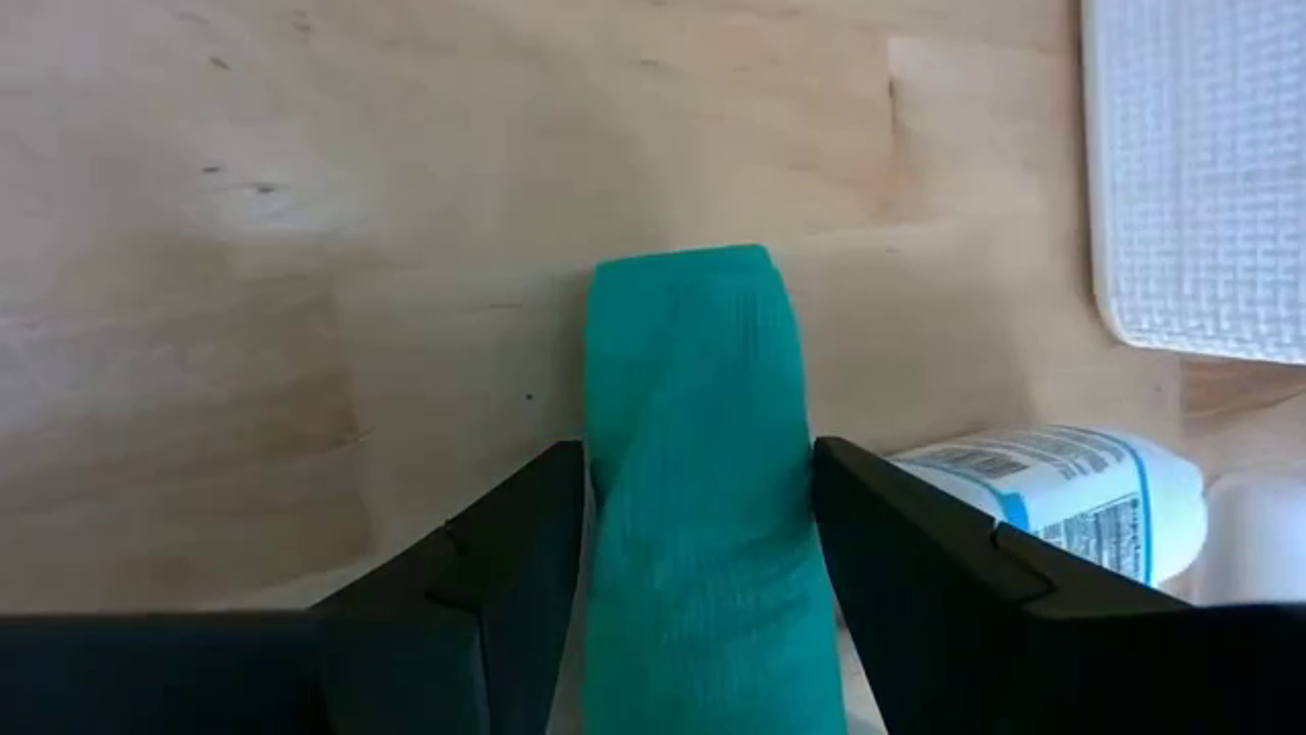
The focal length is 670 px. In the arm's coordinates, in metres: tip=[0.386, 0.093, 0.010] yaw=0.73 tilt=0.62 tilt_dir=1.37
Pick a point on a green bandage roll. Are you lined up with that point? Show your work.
Green bandage roll: at (700, 470)
Going straight down, the gripper lands at: (710, 480)
Error right in the picture ~ -0.007 m
Error up in the picture ~ 0.003 m
Picture right, in the arm's axes = (cos(yaw), sin(yaw)) = (cos(0.73), sin(0.73)) = (0.745, 0.667)
Picture up, in the arm's axes = (-sin(yaw), cos(yaw)) = (-0.667, 0.745)
Move = error right * picture right + error up * picture up = -0.007 * (0.745, 0.667) + 0.003 * (-0.667, 0.745) = (-0.007, -0.002) m
Target = tip + move = (0.386, 0.093) + (-0.007, -0.002) = (0.379, 0.091) m
Distance to move = sqrt((-0.007)**2 + (-0.002)**2) = 0.007 m
Lined up (within 0.02 m)? 0.007 < 0.02, so yes
